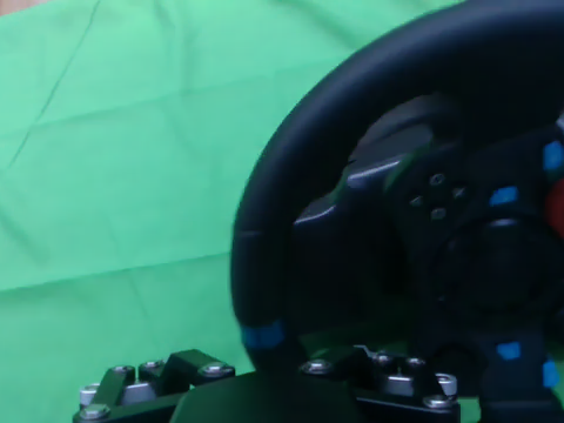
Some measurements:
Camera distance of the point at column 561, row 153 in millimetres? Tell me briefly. 241 millimetres or so.
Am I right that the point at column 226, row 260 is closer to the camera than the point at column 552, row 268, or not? no
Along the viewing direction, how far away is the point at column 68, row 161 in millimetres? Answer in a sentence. The depth is 566 millimetres.
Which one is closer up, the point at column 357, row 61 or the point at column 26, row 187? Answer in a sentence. It looks like the point at column 357, row 61 is nearer.
